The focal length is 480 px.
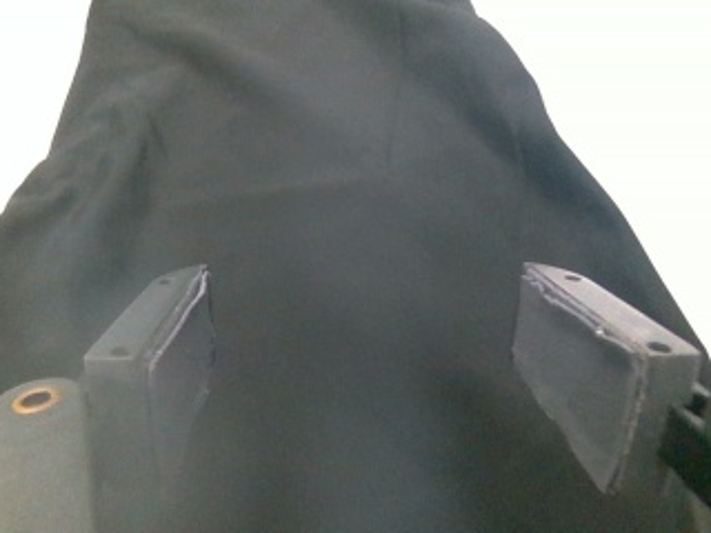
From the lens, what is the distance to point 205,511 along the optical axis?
13.6 centimetres

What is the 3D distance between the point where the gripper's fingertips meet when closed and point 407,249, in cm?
5.6

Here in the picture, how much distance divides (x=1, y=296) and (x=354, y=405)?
0.141m

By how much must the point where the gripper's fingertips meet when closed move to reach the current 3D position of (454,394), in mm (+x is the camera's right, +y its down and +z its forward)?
(28, 31, 32)

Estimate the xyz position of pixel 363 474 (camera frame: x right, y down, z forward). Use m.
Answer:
(0.002, 0.059, 0.137)

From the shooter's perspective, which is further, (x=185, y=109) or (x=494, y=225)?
(x=185, y=109)

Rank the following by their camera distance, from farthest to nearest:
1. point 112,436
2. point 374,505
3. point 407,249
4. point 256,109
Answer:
point 256,109 > point 407,249 > point 374,505 > point 112,436

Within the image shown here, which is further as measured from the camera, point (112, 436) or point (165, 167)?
point (165, 167)

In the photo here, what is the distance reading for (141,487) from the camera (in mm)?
65

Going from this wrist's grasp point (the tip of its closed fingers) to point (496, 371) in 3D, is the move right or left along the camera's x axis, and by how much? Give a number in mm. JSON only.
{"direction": "right", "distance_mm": 40}

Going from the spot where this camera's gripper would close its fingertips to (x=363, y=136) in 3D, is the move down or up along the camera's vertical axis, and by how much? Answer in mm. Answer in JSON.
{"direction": "up", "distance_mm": 57}

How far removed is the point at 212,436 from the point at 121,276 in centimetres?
7.4

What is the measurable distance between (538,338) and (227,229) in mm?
122

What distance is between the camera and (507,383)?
13.8 cm

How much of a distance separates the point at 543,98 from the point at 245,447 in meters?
0.167

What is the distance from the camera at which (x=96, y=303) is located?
0.170 meters

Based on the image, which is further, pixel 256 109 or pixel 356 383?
pixel 256 109

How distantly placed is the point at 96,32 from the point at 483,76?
210 millimetres

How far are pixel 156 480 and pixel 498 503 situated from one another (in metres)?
0.101

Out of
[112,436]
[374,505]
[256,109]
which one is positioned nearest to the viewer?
[112,436]

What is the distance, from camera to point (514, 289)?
0.155m

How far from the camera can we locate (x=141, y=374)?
0.204ft

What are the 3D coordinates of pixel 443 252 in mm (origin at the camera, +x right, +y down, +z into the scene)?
(29, -5, 164)

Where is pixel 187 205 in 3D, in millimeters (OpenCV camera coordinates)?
(-67, -24, 187)

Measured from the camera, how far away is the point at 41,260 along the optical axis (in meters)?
0.179

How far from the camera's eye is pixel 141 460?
6.4 cm

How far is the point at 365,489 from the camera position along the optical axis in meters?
0.135
